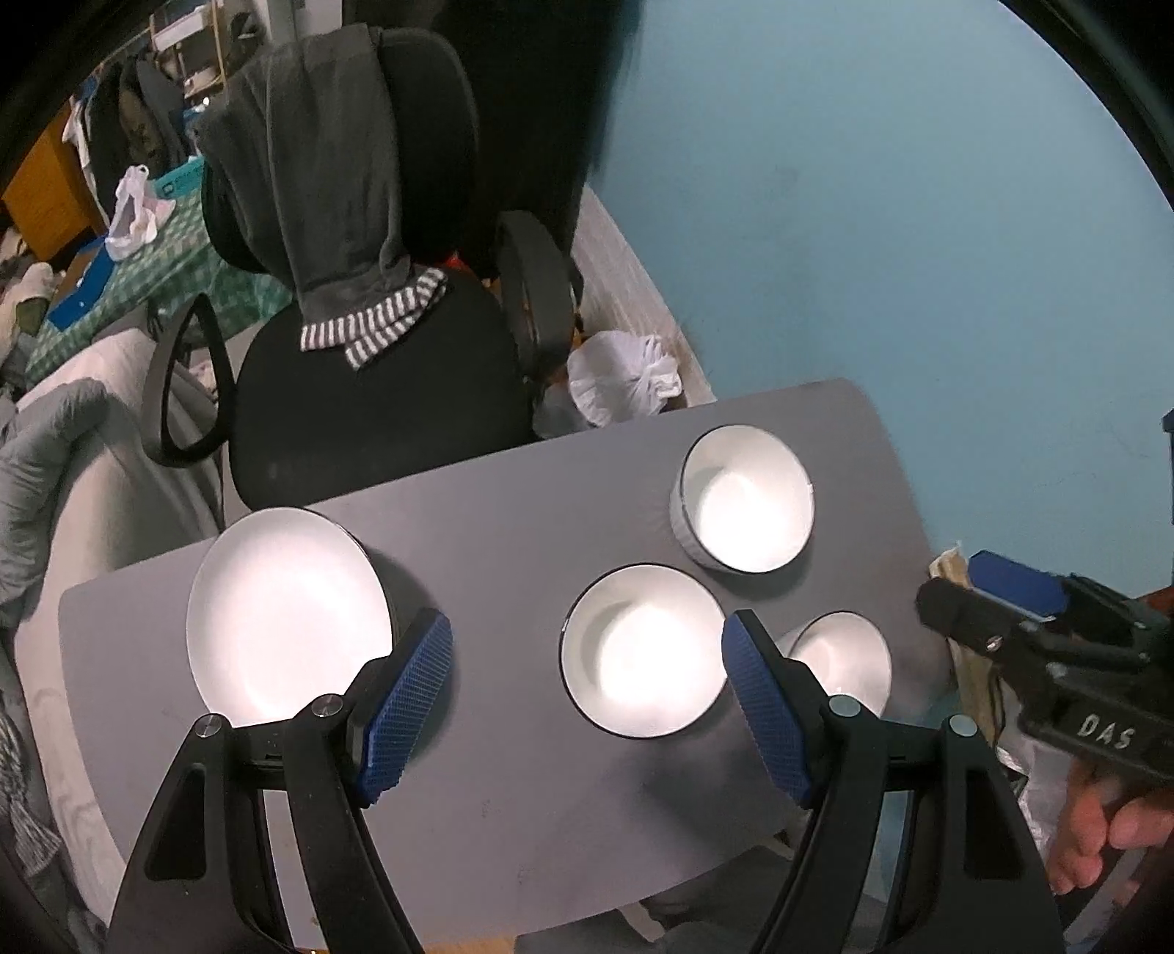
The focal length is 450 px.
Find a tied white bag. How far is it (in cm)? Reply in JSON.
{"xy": [621, 376], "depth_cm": 78.0}
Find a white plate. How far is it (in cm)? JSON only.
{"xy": [287, 604], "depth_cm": 27.4}
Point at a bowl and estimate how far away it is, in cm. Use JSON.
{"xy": [743, 498], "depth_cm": 35.7}
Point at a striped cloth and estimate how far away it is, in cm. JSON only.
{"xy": [373, 329], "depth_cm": 59.8}
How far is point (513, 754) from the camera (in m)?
0.278
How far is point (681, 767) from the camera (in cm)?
29.0
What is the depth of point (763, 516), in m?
0.349
